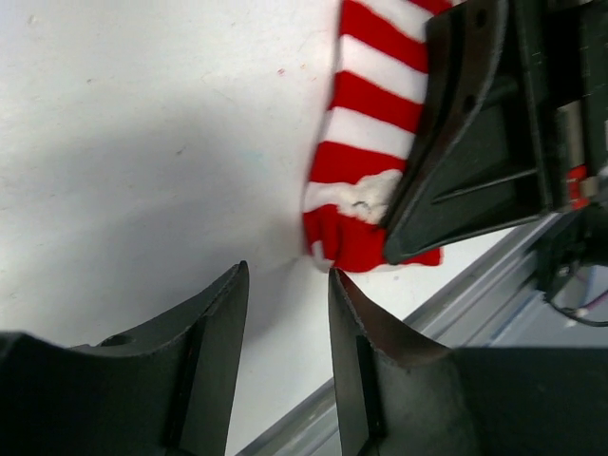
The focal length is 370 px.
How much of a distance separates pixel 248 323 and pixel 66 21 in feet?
0.42

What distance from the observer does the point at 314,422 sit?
0.654ft

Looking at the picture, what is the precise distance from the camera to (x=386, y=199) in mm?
192

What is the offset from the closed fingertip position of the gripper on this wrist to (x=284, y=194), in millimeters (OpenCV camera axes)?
(-2, -34, 19)

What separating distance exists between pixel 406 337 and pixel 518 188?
5.53 inches

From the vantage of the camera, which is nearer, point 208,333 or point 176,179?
point 208,333

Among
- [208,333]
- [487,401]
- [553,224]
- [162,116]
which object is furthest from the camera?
[553,224]

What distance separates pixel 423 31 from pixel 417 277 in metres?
0.14

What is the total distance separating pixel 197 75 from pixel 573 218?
1.257ft

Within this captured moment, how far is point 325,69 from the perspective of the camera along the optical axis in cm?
17.1

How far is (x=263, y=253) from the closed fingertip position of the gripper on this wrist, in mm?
22

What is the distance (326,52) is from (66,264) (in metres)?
0.14

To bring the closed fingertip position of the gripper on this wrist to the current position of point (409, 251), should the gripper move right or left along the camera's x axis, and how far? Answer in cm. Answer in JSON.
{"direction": "right", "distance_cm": 5.9}

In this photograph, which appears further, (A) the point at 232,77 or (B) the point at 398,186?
(B) the point at 398,186

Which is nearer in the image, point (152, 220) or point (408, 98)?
point (152, 220)

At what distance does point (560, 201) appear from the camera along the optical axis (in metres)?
0.17

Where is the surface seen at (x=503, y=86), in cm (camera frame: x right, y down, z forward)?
(8.7, -6.2, 15.8)

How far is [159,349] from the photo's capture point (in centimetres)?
6.5

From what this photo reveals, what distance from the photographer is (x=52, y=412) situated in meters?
0.04

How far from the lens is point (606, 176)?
0.17 meters

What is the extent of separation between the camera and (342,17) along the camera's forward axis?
6.54 inches

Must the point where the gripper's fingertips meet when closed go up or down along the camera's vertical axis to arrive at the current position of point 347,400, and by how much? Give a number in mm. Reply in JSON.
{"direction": "down", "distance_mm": 20}

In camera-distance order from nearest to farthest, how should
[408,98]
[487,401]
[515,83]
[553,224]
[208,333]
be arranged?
1. [487,401]
2. [208,333]
3. [515,83]
4. [408,98]
5. [553,224]

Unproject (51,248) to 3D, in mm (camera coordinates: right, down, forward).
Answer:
(-80, 6, 117)

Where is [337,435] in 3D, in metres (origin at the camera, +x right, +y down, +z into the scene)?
(0.020, 0.118, 0.212)

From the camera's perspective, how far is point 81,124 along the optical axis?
11.7 cm

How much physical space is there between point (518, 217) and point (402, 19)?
0.370ft
